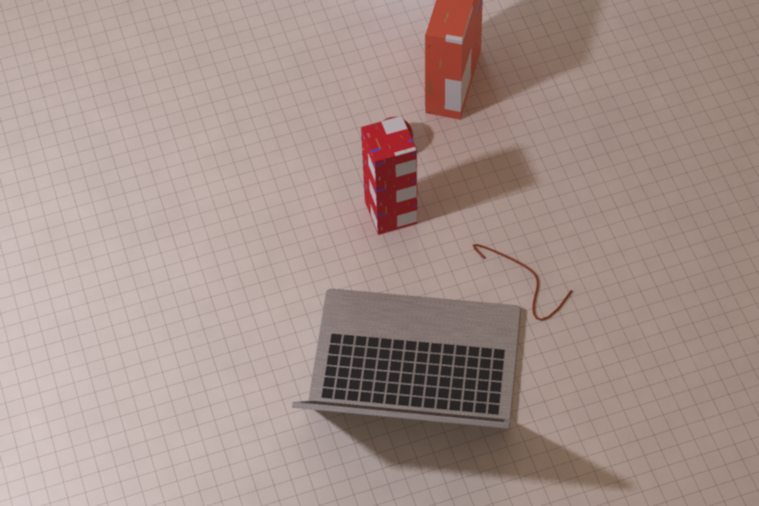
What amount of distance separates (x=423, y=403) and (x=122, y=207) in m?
0.601

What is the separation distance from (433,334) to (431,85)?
1.418 ft

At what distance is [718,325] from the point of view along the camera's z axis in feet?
9.215

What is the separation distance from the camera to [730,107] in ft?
9.966

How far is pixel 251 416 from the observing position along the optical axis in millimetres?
2741

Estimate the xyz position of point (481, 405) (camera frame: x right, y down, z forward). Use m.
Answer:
(0.151, 0.224, 2.728)

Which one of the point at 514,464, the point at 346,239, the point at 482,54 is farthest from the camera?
the point at 482,54

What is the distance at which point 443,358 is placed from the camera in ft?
9.098

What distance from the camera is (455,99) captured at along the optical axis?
9.821ft

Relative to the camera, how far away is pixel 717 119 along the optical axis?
9.921 feet

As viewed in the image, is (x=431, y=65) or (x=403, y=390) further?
(x=431, y=65)

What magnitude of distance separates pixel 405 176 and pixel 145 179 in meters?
0.454

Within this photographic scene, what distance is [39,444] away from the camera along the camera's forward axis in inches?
107.22

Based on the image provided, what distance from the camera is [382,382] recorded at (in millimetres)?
2754

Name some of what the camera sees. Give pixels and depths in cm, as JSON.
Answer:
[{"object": "laptop", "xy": [416, 358], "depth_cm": 277.5}]

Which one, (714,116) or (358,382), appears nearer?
(358,382)

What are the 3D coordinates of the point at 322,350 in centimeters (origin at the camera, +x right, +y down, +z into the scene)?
(-8.5, 14.7, 278.7)

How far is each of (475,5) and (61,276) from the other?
2.559ft
